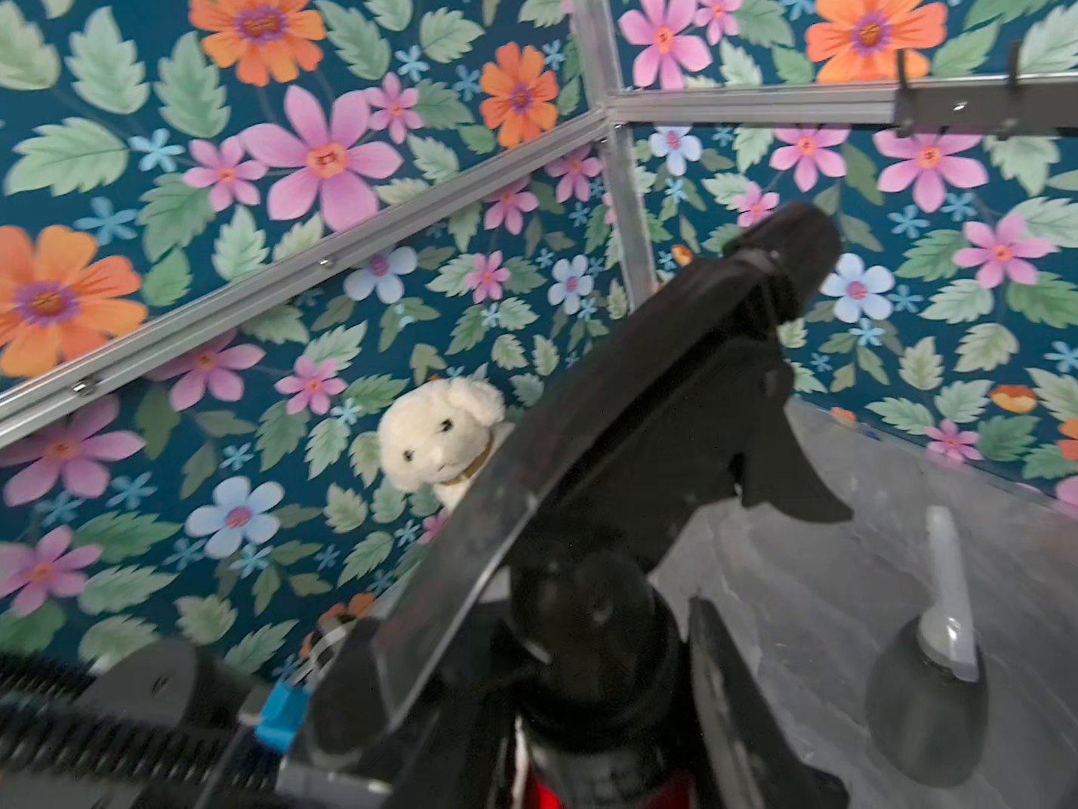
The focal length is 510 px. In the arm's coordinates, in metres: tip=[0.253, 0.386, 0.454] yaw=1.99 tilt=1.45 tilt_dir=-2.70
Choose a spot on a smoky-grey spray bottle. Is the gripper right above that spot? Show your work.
Smoky-grey spray bottle: pixel (922, 696)
Spot straight below the gripper: below the image
Gap right in the image ≈ 0.158 m
Gap up in the image ≈ 0.123 m
Image right, in the arm's axes = (cos(yaw), sin(yaw)) = (cos(1.99), sin(1.99)) = (-0.407, 0.913)
Image up, in the arm's axes = (-sin(yaw), cos(yaw)) = (-0.913, -0.407)
Move = gap right · image right + gap up · image up = 0.158 · (-0.407, 0.913) + 0.123 · (-0.913, -0.407) = (-0.177, 0.094) m
Target = tip + move = (0.253, 0.386) + (-0.177, 0.094) = (0.076, 0.480) m
Length of the move = √((-0.177)² + 0.094²) = 0.200 m
Lined up (within 0.02 m)? 0.200 ≥ 0.02, so no
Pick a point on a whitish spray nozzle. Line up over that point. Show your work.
Whitish spray nozzle: pixel (947, 594)
Spot straight below the gripper: below the image
Gap right in the image ≈ 0.172 m
Gap up in the image ≈ 0.139 m
Image right, in the arm's axes = (cos(yaw), sin(yaw)) = (cos(1.99), sin(1.99)) = (-0.407, 0.913)
Image up, in the arm's axes = (-sin(yaw), cos(yaw)) = (-0.913, -0.407)
Move = gap right · image right + gap up · image up = 0.172 · (-0.407, 0.913) + 0.139 · (-0.913, -0.407) = (-0.197, 0.100) m
Target = tip + move = (0.253, 0.386) + (-0.197, 0.100) = (0.056, 0.486) m
Length of the move = √((-0.197)² + 0.100²) = 0.221 m
Lined up already (within 0.02 m)? 0.221 ≥ 0.02, so no
